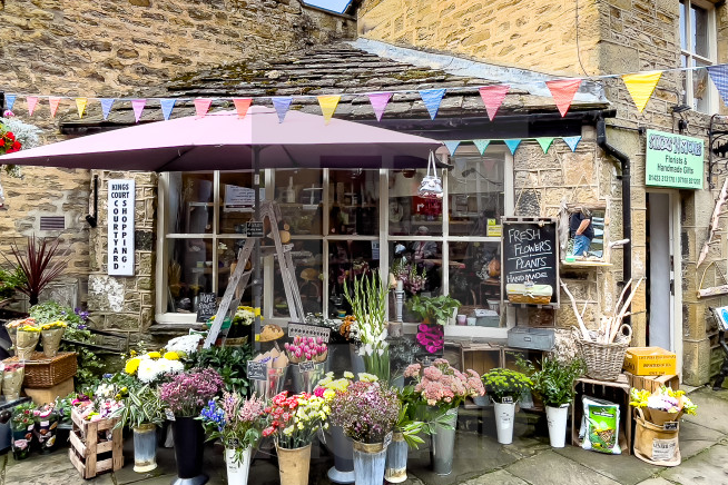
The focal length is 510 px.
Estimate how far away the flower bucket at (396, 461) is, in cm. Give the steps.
Edge pixels: (398, 432), (395, 483)
Real size ~ 36.6 cm
Apparent size = sqrt((398 - 395)**2 + (483 - 432)**2) = 51 px
Distance = focal length * real size / apparent size = 510 * 36.6 / 51 = 366.0 cm
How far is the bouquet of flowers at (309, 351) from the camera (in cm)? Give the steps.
Edge pixels: (285, 349), (327, 349)
Real size ~ 32.4 cm
Apparent size = 327 - 285 = 42 px
Distance = focal length * real size / apparent size = 510 * 32.4 / 42 = 393.4 cm
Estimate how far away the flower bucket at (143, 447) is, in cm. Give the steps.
Edge pixels: (144, 423), (145, 472)
Real size ~ 36.3 cm
Apparent size = sqrt((145 - 144)**2 + (472 - 423)**2) = 49 px
Distance = focal length * real size / apparent size = 510 * 36.3 / 49 = 377.8 cm
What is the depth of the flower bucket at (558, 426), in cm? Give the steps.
Edge pixels: (556, 406), (558, 448)
Real size ~ 35.8 cm
Apparent size = sqrt((558 - 556)**2 + (448 - 406)**2) = 42 px
Distance = focal length * real size / apparent size = 510 * 35.8 / 42 = 434.7 cm
